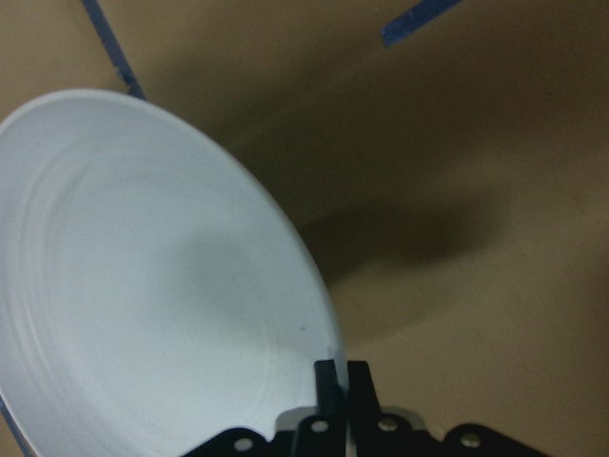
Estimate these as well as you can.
Prompt: Find the depth of point (184, 437).
Response: 21 centimeters or so.

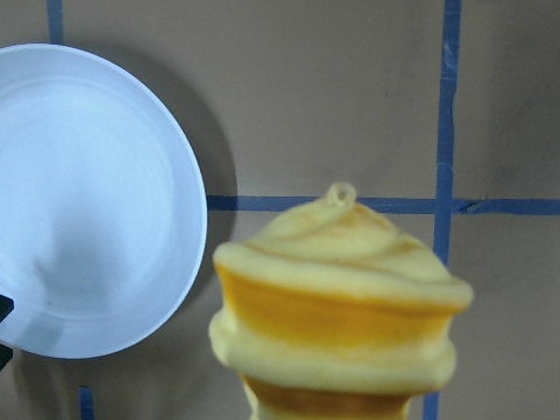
Prompt: Find the depth of point (272, 362).
Response: 11 centimeters or so.

